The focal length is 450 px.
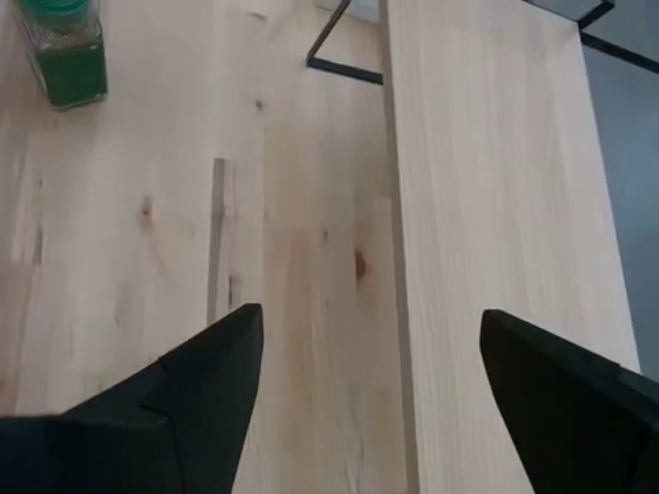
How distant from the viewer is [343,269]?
407mm

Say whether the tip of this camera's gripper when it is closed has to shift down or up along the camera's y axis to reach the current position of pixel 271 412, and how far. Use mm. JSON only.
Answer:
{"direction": "down", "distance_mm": 112}

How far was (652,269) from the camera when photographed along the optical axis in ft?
5.791

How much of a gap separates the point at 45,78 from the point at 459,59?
286 millimetres

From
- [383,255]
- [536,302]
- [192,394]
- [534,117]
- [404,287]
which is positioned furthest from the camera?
[383,255]

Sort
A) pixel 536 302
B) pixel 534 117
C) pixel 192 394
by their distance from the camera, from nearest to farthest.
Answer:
pixel 192 394
pixel 536 302
pixel 534 117

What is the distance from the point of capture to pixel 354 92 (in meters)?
0.458

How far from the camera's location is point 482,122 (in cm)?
31.1

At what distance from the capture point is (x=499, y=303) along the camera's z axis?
0.917ft

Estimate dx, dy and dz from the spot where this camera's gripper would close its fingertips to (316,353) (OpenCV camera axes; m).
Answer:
(-0.023, 0.071, 0.270)

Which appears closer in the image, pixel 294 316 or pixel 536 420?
pixel 536 420

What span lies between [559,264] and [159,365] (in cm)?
30.3

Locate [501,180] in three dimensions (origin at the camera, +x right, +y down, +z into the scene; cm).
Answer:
(11.9, -4.6, 30.6)

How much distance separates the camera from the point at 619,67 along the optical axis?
2030 mm

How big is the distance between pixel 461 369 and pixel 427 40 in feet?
0.725

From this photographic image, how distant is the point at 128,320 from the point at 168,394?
0.294 meters

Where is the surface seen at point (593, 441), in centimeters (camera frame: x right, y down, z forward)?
(4.1, 3.0, 6.7)

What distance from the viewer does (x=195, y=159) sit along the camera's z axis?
37.6cm

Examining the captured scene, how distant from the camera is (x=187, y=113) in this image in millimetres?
382

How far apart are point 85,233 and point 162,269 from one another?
0.060 m

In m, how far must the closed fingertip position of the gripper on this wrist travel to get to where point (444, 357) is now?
0.162

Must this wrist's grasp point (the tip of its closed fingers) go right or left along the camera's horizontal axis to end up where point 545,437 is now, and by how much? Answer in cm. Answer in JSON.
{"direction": "right", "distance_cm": 2.8}

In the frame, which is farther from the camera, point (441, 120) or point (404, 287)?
point (441, 120)

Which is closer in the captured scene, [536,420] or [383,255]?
[536,420]

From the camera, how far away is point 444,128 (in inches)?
11.64

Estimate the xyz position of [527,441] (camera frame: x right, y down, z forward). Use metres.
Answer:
(0.039, 0.038, 0.086)

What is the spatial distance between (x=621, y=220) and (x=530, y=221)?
1.785 m
